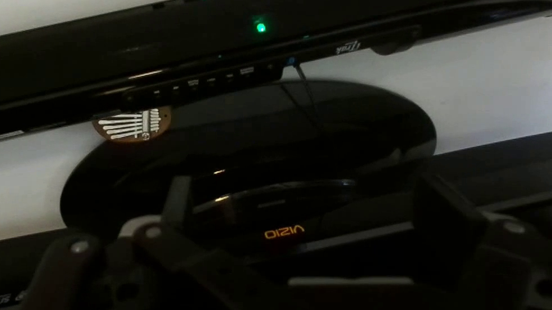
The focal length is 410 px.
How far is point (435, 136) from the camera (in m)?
0.449
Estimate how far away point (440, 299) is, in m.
0.089
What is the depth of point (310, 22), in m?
0.298
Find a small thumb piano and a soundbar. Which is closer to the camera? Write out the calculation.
Small thumb piano: pixel (129, 125), depth ≈ 36.0 cm
Soundbar: pixel (45, 65), depth ≈ 29.3 cm
Compare the depths: 29.3 < 36.0
Closer: soundbar
